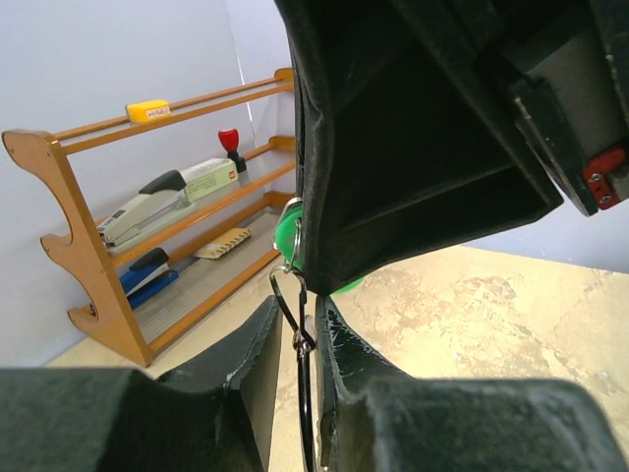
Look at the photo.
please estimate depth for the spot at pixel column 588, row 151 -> about 6.9 centimeters
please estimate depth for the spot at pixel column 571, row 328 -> about 46.4 centimeters
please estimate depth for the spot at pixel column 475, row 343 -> about 46.6 centimeters
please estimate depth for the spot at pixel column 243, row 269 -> about 68.3 centimeters
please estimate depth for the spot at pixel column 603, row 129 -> about 6.6 centimeters
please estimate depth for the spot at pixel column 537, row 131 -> about 6.3 centimeters
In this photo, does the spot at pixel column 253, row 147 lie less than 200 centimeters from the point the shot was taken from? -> yep
